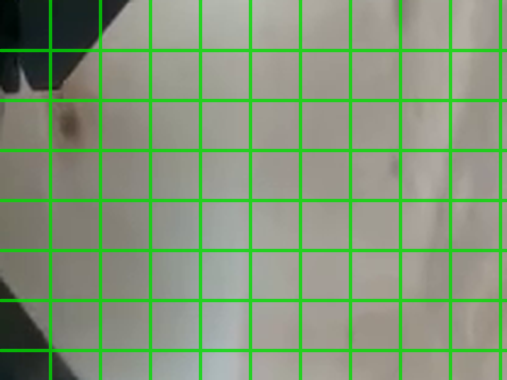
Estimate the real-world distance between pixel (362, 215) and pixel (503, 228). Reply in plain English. About 0.034 m apart.
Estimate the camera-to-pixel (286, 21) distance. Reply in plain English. The camera is 0.164 m from pixel (286, 21).
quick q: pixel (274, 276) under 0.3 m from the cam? Yes.
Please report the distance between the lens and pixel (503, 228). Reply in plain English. Roughly 0.199 m from the viewpoint.
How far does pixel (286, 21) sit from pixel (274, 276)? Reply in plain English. Estimated: 0.064 m.
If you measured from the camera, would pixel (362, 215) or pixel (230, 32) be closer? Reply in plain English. Looks like pixel (230, 32).
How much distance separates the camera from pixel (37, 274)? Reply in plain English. 0.186 m or so.
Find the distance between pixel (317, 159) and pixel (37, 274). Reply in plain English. It comes to 0.071 m.
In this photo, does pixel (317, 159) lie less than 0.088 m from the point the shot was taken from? No.
